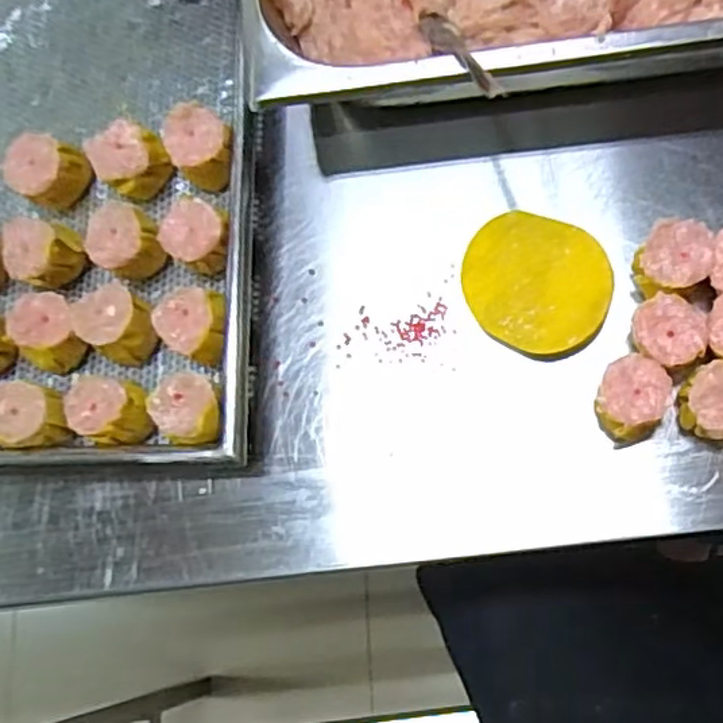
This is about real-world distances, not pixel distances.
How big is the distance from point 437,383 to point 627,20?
0.221 meters

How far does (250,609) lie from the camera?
4.571ft

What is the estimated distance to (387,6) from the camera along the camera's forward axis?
1.407 ft

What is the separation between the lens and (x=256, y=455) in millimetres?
434

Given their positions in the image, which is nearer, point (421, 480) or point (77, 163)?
point (421, 480)

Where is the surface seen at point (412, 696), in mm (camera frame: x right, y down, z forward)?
(84, 529, 1165)

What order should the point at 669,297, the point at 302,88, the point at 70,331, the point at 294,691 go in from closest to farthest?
the point at 669,297, the point at 302,88, the point at 70,331, the point at 294,691

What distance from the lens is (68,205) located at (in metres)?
0.489

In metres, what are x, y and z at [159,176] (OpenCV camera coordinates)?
(-0.112, -0.106, 0.473)

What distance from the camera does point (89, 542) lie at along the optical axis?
0.445m

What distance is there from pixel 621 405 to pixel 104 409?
269 mm

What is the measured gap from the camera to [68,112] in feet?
1.683

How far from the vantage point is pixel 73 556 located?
44.4 centimetres

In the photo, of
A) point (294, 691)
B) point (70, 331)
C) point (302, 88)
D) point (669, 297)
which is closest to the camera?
point (669, 297)

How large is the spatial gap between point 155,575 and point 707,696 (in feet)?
1.102

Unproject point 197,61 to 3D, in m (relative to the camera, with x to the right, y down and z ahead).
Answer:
(-0.096, -0.184, 0.501)

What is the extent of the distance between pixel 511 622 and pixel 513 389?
0.552ft

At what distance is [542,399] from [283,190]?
0.654ft

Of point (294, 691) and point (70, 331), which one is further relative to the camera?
point (294, 691)

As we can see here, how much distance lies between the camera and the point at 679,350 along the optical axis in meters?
0.352

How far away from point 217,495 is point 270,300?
0.380ft

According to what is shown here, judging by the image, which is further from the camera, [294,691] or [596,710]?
[294,691]

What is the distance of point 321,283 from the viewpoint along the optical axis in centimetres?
44.9
